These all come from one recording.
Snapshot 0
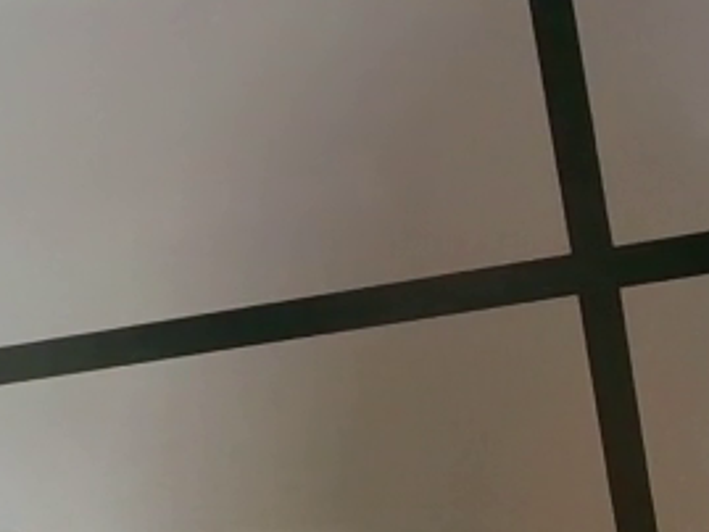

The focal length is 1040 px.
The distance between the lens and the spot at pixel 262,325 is 11 centimeters.
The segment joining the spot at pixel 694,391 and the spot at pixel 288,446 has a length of 4 centimeters.
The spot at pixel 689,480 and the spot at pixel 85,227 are 7 centimeters apart.
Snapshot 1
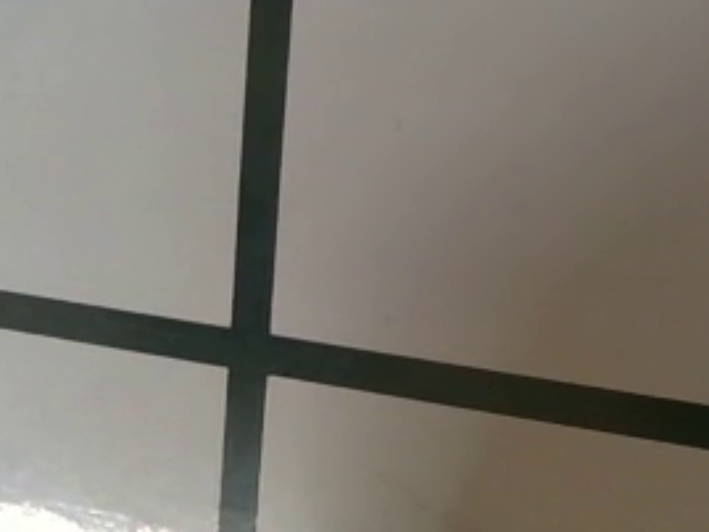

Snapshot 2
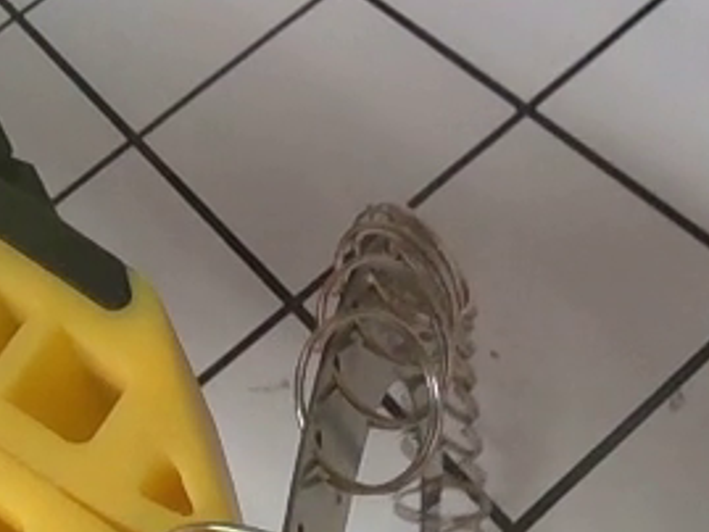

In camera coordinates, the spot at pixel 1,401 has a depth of 11 centimeters.
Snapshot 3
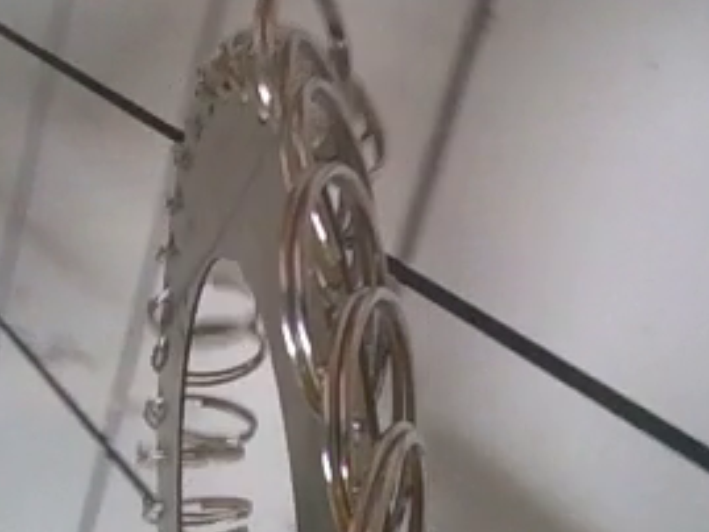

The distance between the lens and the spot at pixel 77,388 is 34 centimeters.
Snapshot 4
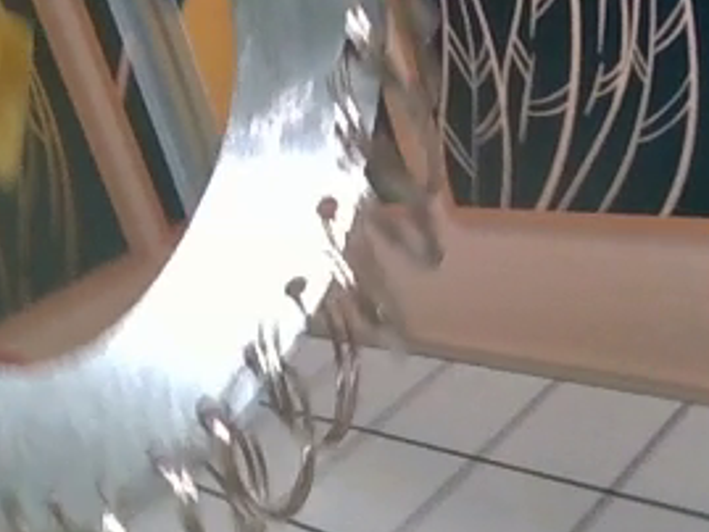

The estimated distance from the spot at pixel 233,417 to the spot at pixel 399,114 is 5 centimeters.
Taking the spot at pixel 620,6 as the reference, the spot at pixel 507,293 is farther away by 17 centimeters.
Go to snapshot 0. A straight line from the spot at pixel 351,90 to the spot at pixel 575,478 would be 4 centimeters long.
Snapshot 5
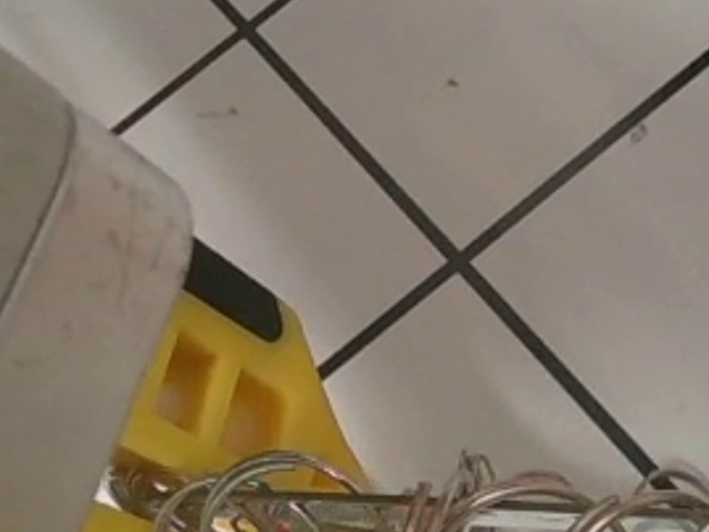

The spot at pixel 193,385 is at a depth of 13 centimeters.
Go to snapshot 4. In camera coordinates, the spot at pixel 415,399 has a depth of 77 centimeters.
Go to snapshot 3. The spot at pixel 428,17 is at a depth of 23 centimeters.
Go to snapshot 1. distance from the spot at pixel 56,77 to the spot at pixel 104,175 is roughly 1 centimeter
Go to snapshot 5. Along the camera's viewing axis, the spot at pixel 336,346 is 26 centimeters out.
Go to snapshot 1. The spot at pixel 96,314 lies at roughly 10 centimeters from the camera.
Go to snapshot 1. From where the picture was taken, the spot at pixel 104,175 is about 10 centimeters away.
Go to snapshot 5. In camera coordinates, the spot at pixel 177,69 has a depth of 31 centimeters.
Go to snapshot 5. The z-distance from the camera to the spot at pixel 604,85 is 27 centimeters.
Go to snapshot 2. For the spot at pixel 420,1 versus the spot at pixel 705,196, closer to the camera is the spot at pixel 705,196.
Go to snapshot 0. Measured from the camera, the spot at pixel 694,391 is 10 centimeters away.
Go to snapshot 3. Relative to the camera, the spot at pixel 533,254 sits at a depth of 20 centimeters.
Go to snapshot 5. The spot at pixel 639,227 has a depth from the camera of 25 centimeters.
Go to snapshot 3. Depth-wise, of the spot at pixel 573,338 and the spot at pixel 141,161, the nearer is the spot at pixel 573,338.
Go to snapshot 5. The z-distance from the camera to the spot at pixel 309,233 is 28 centimeters.
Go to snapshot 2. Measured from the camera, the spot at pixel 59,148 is 39 centimeters away.
